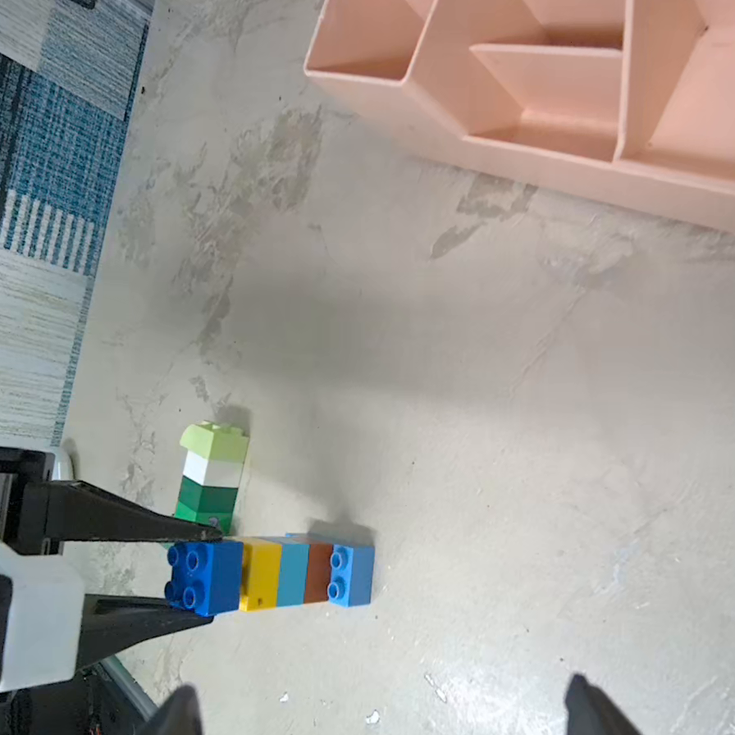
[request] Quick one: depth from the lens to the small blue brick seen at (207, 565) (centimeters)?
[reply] about 26 cm
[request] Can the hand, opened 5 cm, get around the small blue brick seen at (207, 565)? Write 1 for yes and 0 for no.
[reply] 1
